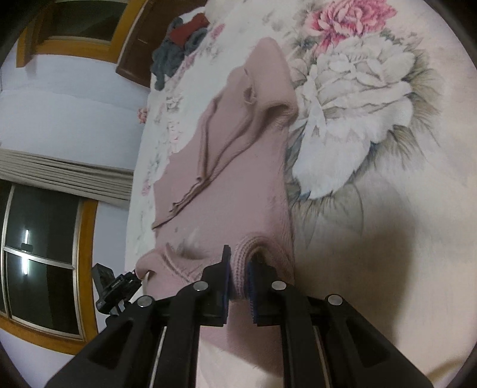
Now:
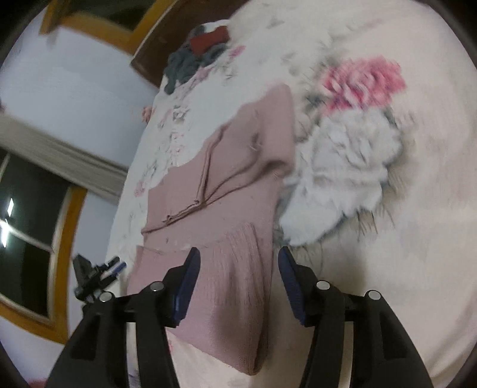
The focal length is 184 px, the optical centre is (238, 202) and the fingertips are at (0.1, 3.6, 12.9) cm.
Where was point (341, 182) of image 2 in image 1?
[357, 108]
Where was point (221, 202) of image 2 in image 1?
[225, 172]
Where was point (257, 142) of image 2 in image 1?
[251, 96]
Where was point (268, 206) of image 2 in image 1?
[276, 159]
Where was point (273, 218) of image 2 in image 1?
[284, 171]
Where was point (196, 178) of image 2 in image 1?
[195, 155]
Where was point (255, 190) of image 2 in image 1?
[259, 147]
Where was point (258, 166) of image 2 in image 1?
[257, 119]
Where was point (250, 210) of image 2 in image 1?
[256, 170]
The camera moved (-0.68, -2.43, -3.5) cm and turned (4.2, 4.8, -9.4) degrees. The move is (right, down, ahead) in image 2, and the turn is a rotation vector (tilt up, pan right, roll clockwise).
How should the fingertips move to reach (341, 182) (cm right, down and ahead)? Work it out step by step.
Match in image 1: (357, 108)
Lens distortion: too large to triangulate
Depth by eye ≈ 13.0 cm
Right of the camera ≈ 8.2 cm
Down from the camera ≈ -1.6 cm
From the fingertips = (right, down, depth) - fingertips = (8.2, -1.6, 13.0) - (0.1, 3.6, 12.9) = (8.1, -5.2, 0.1) cm
If I closed now, would that point be between the fingertips? no
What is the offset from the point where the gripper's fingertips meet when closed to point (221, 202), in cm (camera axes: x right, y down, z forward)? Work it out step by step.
Match in image 1: (225, 172)
Lens distortion: small
With the camera's turn undone = (225, 172) rotated by (-4.2, -4.8, 9.4) degrees = (214, 182)
Shift in y = 182 - 202 = -20 px
Pixels from centre = 182 - 202 = -20 px
Depth = (focal length × move down - pixels from centre × move ahead) / shift = (184 × (-2.43) - (-20) × (-3.5)) / (-20) = (-447.12 - 70) / (-20) = -517.12 / (-20) = 25.9 cm
Right of the camera = (x - centre x) × depth / focal length = (221 - 238) × 25.9 / 184 = -2.4 cm
Down from the camera = (y - centre y) × depth / focal length = (202 - 202) × 25.9 / 184 = 0.0 cm
From the fingertips = (right, down, depth) - fingertips = (-2.4, 0.0, 25.9) - (0.1, 3.6, 12.9) = (-2.5, -3.6, 13.0) cm
If I closed now, would that point be between the fingertips? no
